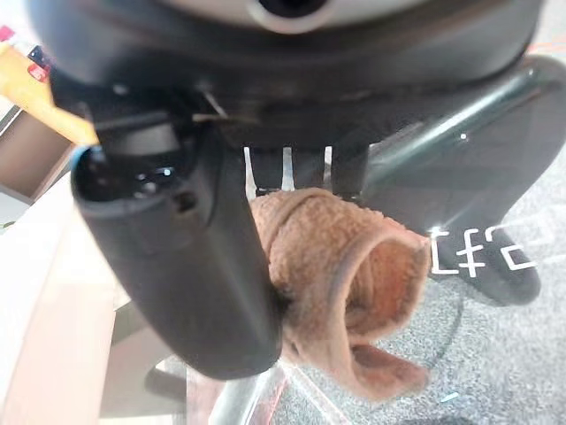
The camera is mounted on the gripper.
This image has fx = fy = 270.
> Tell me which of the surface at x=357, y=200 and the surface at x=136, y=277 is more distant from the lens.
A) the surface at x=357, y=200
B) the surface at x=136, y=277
A
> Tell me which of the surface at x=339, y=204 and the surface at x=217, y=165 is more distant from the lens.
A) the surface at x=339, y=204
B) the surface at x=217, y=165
A
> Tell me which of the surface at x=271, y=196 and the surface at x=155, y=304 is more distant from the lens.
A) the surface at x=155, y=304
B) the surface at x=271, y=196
B
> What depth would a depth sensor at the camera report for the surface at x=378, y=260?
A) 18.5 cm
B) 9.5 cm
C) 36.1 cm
B
